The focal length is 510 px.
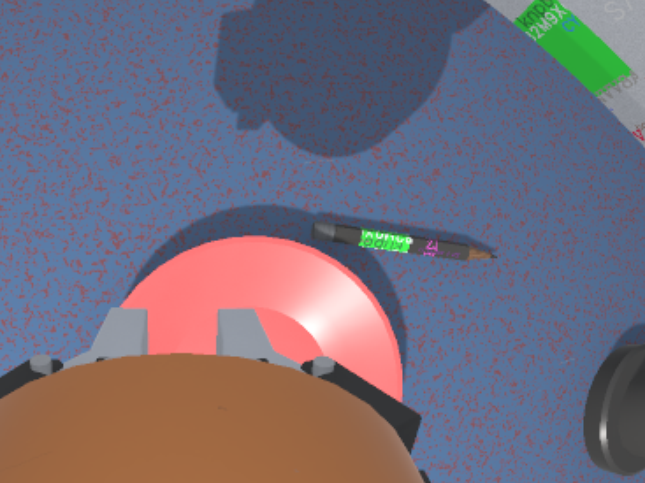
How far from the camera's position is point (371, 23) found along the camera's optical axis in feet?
1.024

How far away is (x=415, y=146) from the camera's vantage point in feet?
0.998

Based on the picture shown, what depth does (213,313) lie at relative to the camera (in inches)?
9.99

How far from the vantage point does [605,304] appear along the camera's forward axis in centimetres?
32.8

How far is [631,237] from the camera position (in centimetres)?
34.4

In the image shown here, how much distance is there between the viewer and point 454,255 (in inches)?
11.43

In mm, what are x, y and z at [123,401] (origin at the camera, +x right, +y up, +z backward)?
(-20, -17, -48)

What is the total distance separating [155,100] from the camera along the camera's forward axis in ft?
0.876

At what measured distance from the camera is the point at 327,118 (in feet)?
0.958

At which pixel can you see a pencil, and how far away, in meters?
[396,241], 0.280 meters
